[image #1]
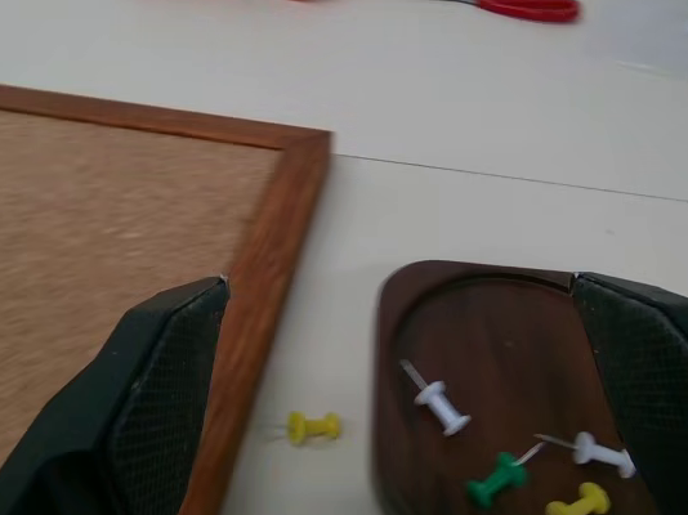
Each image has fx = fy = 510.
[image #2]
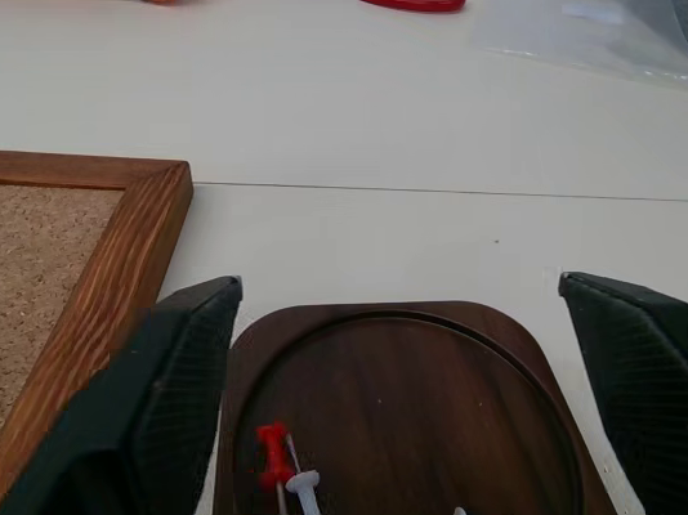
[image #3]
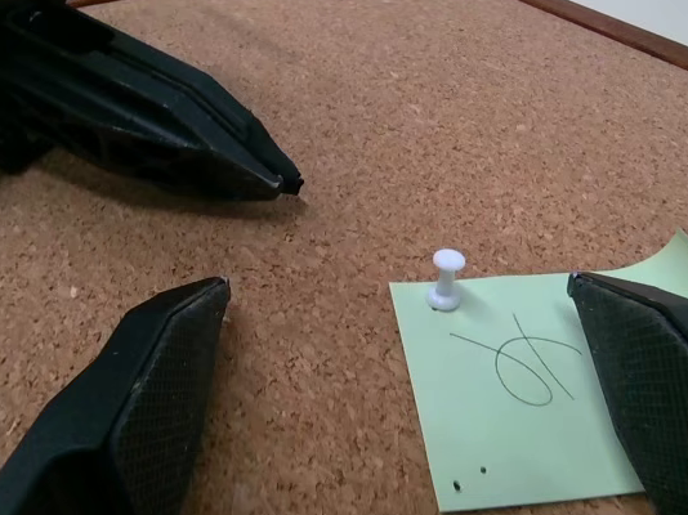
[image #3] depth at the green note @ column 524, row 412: 3.8 in.
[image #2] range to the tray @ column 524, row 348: 6.1 in.
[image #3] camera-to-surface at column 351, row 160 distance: 5.9 in.
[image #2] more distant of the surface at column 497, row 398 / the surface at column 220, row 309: The surface at column 497, row 398.
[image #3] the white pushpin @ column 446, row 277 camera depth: 4.3 in.
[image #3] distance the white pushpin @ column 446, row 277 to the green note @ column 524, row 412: 1.2 in.
